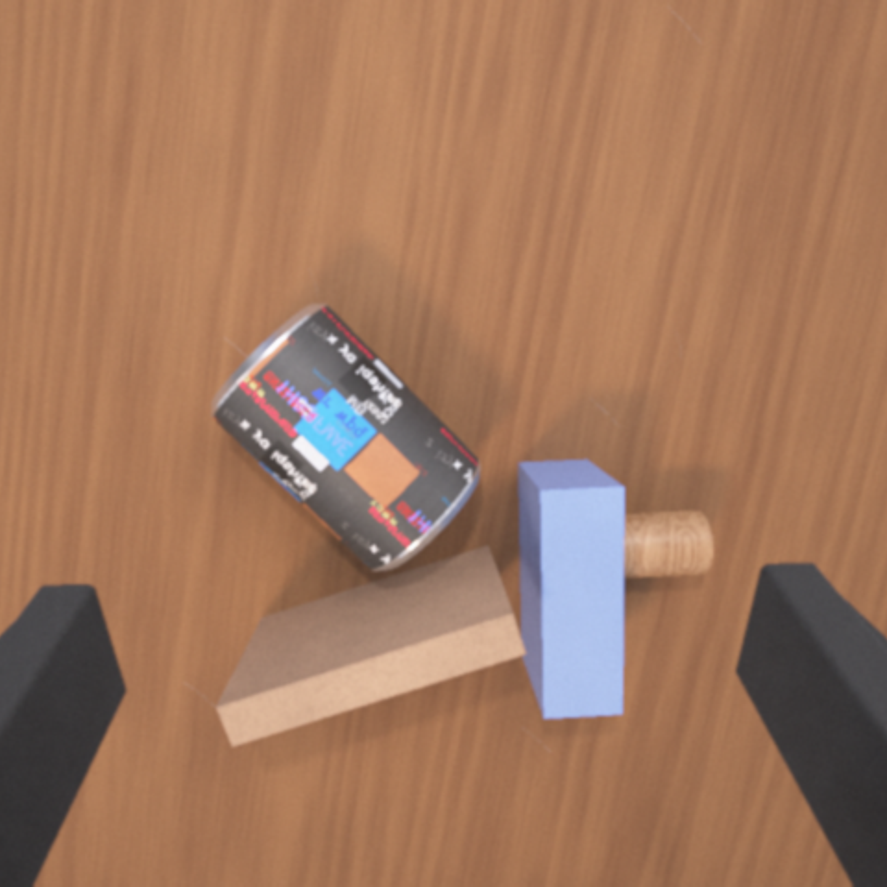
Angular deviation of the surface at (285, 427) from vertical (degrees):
75
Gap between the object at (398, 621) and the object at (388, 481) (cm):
2
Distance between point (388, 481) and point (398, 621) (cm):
7
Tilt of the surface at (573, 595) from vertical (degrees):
90
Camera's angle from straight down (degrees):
10
